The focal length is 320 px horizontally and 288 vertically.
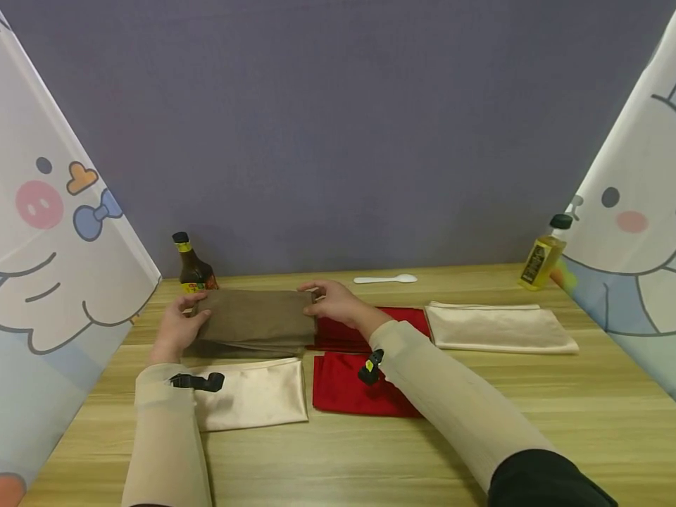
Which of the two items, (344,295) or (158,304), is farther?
(158,304)

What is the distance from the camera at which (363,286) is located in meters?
0.783

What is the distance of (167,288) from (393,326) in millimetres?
623

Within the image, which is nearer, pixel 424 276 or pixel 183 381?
pixel 183 381

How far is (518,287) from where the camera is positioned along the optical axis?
787 millimetres

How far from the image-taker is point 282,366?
595mm

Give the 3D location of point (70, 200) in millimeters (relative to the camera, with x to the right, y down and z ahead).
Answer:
(-485, -107, 530)

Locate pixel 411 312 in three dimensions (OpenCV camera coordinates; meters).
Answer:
(0.154, 0.140, 0.699)

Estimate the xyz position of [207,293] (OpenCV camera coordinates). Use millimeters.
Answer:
(-275, 93, 647)

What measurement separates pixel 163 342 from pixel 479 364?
1.810 feet

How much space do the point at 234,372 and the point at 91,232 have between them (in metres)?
0.415

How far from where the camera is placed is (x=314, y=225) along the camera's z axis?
2.815ft

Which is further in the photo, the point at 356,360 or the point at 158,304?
the point at 158,304

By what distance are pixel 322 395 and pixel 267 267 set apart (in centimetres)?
42.8

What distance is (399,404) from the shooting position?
1.763 feet

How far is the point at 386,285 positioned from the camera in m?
0.786

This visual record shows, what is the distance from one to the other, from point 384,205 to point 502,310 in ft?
1.274

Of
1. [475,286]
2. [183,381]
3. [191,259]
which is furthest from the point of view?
[475,286]

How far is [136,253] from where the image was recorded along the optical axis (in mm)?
727

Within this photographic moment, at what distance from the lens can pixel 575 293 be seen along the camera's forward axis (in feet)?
2.456

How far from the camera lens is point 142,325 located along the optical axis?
27.49 inches

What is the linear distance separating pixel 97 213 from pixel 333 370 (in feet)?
1.908

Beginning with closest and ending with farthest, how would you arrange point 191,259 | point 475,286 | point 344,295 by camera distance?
point 344,295
point 191,259
point 475,286
